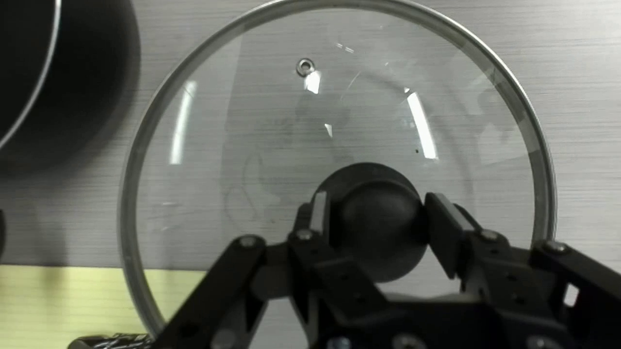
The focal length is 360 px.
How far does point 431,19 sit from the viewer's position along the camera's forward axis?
0.207 m

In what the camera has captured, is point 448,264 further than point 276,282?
Yes

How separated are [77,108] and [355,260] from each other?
0.251 m

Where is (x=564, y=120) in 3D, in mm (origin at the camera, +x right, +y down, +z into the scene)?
(205, -45, 288)

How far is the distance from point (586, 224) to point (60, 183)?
0.456 m

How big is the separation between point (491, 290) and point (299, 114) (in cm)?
22.5

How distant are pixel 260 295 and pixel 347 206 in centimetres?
5.8

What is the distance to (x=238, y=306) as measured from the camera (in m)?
0.091

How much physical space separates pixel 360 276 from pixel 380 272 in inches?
2.53

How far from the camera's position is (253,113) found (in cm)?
29.5

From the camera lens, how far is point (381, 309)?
3.29 inches

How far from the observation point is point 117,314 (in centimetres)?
32.8

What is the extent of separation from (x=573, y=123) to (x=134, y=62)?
0.367m

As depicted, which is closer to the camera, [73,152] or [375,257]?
[375,257]

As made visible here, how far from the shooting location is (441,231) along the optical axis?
0.149 m

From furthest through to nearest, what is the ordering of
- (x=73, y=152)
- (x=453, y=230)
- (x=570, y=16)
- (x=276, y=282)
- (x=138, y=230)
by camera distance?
(x=73, y=152), (x=570, y=16), (x=138, y=230), (x=453, y=230), (x=276, y=282)

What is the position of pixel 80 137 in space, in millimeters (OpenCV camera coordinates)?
(-197, -33, 304)

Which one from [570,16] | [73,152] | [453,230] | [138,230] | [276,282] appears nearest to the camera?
[276,282]

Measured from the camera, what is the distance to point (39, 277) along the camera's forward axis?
0.331 meters

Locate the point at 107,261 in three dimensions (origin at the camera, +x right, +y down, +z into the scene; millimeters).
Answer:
(-187, 78, 326)

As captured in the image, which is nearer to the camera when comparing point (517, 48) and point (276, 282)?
point (276, 282)

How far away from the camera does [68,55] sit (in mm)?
213

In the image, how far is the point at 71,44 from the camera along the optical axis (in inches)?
8.39
